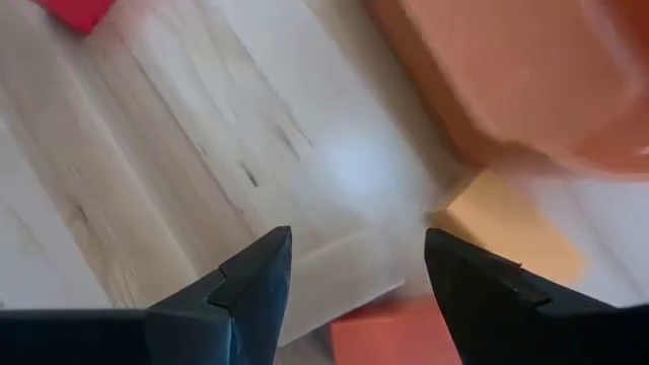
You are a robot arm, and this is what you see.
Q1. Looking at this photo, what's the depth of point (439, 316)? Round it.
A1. Around 14 cm.

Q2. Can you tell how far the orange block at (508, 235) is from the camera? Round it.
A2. 14 cm or so.

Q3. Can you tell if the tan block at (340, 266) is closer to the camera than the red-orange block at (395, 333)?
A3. no

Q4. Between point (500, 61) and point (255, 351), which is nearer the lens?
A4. Point (255, 351), it seems.

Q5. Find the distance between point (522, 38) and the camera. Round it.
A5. The camera is 18 cm from point (522, 38).

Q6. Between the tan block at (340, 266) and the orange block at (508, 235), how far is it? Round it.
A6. Roughly 8 cm.

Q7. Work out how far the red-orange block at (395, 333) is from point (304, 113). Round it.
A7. Approximately 12 cm.

